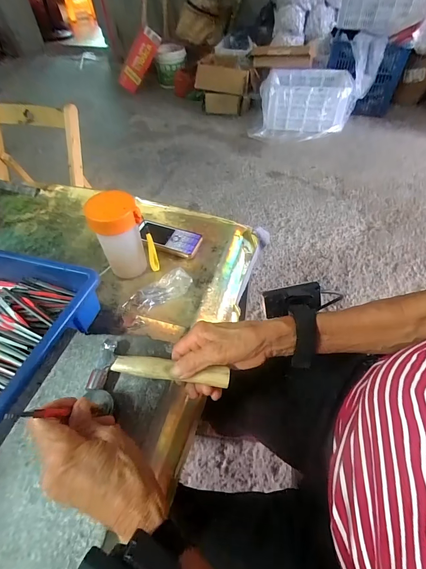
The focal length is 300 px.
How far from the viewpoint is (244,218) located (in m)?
1.502

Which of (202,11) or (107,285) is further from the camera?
(202,11)

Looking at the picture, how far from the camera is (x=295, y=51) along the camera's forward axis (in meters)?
1.854

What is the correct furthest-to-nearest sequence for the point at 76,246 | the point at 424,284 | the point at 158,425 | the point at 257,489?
the point at 424,284 → the point at 257,489 → the point at 76,246 → the point at 158,425

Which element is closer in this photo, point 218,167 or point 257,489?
point 257,489

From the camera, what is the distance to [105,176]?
163.1cm

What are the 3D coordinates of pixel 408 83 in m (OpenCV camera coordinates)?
(1.333, -1.371, 2.059)

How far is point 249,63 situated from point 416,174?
4.074 ft

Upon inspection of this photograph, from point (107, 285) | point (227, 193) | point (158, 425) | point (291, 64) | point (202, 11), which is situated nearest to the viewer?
point (158, 425)

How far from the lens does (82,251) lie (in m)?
0.545

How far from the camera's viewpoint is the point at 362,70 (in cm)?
194.3

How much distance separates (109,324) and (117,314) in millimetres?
19

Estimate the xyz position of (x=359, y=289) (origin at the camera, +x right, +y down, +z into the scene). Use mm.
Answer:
(559, 20, 1156)

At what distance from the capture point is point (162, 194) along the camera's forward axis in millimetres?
1549

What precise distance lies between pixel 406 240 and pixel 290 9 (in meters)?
1.795

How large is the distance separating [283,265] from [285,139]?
1193 millimetres

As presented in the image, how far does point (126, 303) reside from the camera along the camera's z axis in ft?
1.565

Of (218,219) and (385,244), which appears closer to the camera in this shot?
(218,219)

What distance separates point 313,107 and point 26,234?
6.367 feet

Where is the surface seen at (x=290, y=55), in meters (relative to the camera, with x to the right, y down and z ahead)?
(0.470, -1.390, 1.836)

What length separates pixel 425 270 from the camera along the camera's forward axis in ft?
3.963

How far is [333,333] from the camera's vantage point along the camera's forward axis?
0.322 meters

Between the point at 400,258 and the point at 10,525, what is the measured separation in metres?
1.410
